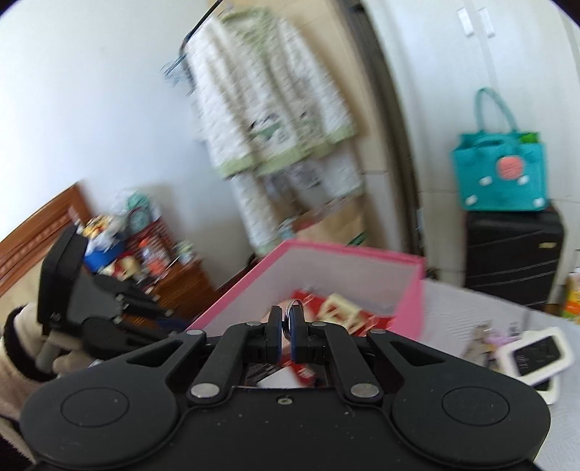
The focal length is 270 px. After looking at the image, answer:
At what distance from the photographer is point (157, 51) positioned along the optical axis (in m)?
1.023

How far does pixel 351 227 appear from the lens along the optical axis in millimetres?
1147

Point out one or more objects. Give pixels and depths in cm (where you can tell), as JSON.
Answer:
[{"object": "metal key ring", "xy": [292, 307]}, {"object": "black suitcase", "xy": [515, 254], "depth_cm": 58.1}]

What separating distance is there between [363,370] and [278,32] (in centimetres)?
111.7

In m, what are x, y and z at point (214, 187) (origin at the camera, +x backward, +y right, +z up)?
(-1.455, -0.398, 0.367)

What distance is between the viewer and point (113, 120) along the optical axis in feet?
3.373

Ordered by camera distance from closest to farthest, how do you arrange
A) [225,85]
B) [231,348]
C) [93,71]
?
[231,348] → [225,85] → [93,71]

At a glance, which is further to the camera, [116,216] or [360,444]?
[116,216]

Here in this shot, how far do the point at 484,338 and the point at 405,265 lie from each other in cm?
14.5

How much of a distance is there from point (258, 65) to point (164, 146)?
72.3 cm

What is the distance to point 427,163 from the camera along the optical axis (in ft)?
2.760

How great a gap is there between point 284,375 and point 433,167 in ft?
2.912

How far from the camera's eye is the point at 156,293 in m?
0.987

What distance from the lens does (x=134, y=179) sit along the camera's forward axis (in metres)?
1.182

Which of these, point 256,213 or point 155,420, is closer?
point 155,420

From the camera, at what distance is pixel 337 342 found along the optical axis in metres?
0.083

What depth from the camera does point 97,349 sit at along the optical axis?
7.07 inches

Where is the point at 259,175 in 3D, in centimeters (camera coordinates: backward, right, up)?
(-91.8, -8.8, 27.1)
